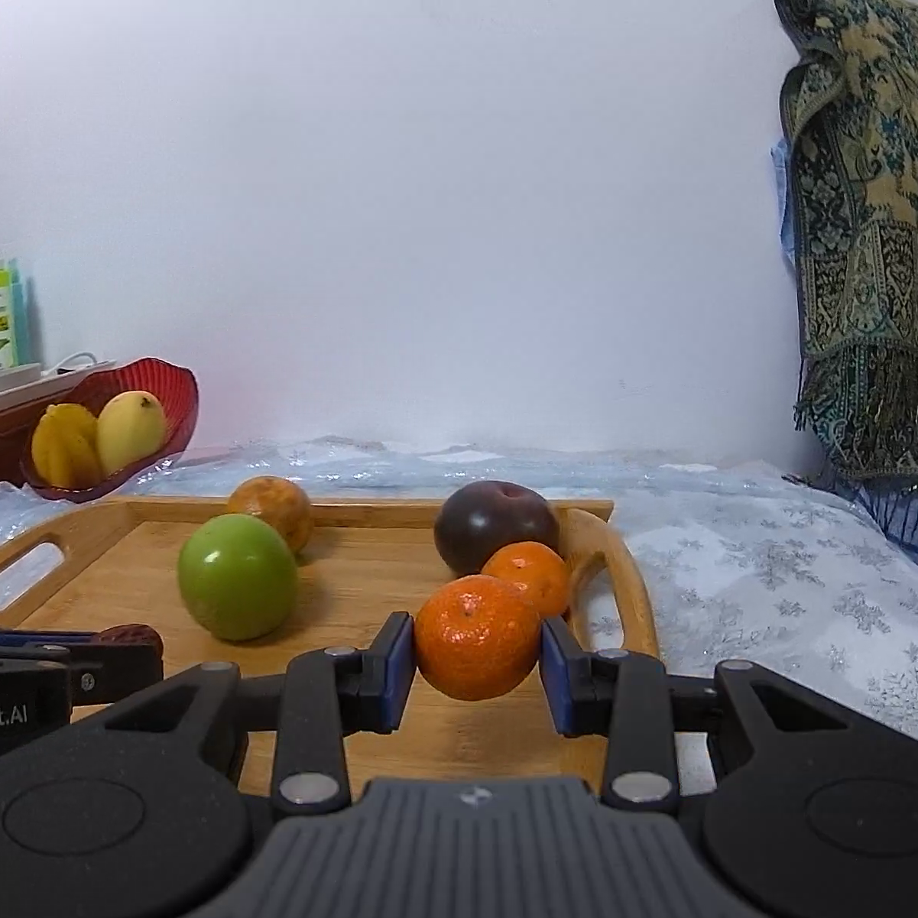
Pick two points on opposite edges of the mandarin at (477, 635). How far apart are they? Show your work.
Physical size ≈ 3.0 cm
Edge pixels: (477, 575), (477, 699)
Size in the image = 699 - 575 = 124 px
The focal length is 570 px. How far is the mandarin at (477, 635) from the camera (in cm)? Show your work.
Depth = focal length × physical size / size in the image = 570 × 3.0 / 124 = 13.8 cm
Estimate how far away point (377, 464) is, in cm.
54.3
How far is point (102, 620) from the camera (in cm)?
25.6
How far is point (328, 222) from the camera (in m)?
0.631
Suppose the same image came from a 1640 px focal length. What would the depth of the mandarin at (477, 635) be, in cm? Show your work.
Depth = focal length × physical size / size in the image = 1640 × 3.0 / 124 = 39.7 cm
